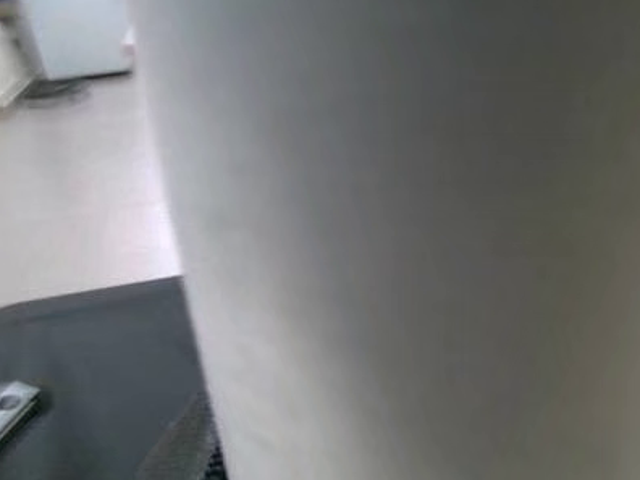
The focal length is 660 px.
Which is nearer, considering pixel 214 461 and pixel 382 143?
pixel 382 143

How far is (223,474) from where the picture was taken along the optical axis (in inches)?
2.69

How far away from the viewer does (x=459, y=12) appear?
44 mm

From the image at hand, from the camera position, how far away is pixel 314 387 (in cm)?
6.0

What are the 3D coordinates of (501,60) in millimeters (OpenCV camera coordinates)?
(13, -12, 45)

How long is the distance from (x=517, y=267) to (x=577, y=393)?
13mm

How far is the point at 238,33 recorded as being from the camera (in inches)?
1.97

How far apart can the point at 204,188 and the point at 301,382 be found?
0.02 meters

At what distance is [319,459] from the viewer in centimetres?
6.2

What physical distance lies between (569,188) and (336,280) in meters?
0.02

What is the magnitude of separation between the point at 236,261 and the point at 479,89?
0.03 m

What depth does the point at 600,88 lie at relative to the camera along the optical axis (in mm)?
44

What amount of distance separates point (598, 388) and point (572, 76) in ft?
0.09

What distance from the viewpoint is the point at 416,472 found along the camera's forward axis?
0.198 feet

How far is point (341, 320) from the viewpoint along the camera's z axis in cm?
5.6

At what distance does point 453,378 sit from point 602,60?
0.03 meters

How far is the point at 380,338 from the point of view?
2.19 inches

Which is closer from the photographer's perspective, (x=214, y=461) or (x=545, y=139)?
(x=545, y=139)

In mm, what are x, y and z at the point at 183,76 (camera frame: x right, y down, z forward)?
(-11, -13, 55)

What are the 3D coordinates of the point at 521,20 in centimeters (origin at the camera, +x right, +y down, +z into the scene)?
(1.4, -1.5, 4.4)
